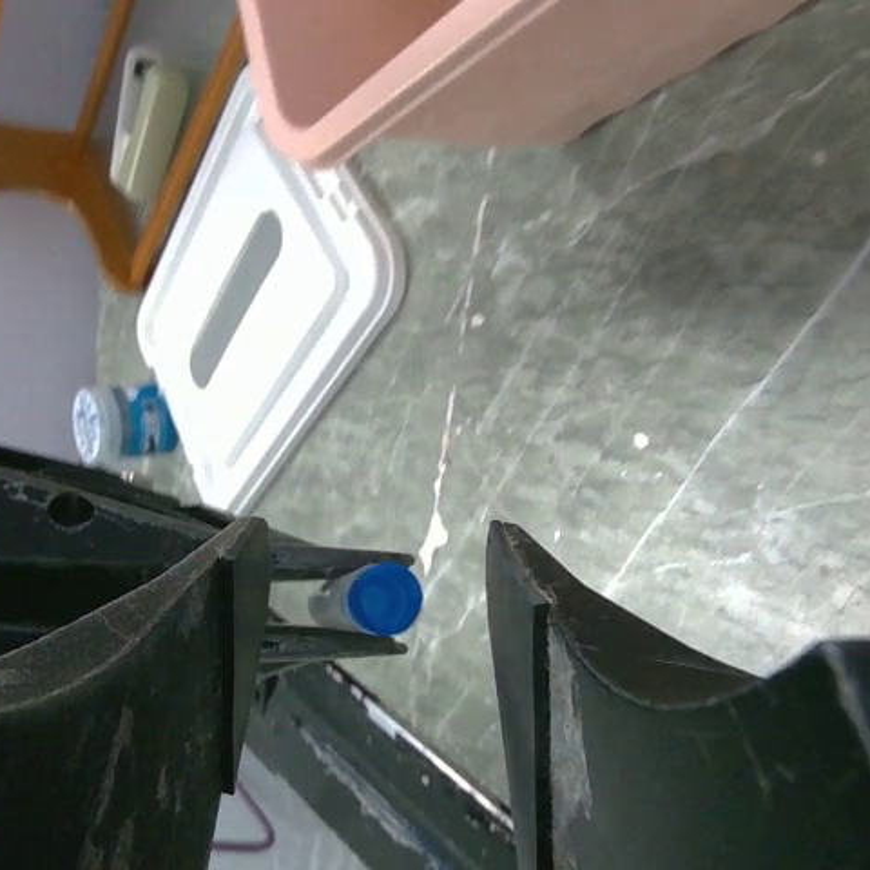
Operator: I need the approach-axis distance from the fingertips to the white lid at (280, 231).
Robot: 0.349 meters forward.
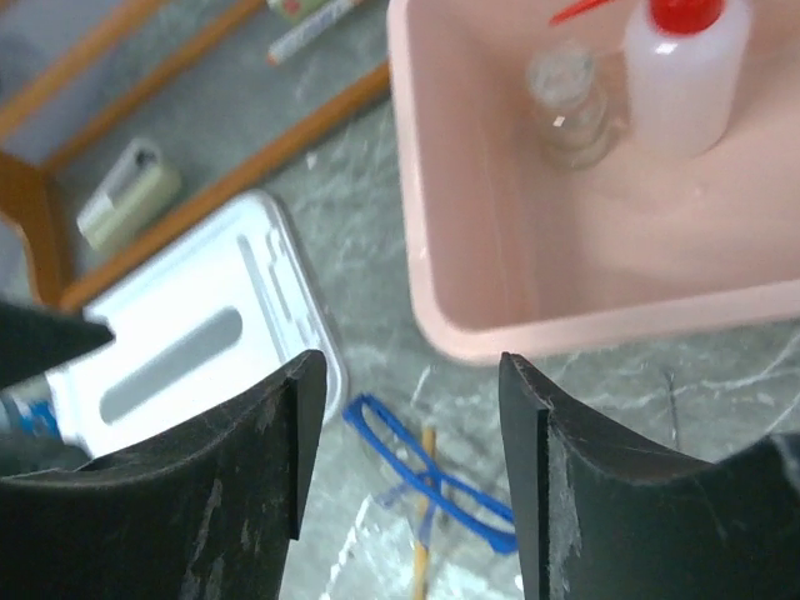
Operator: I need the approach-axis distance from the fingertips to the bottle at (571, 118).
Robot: 0.206 meters forward.
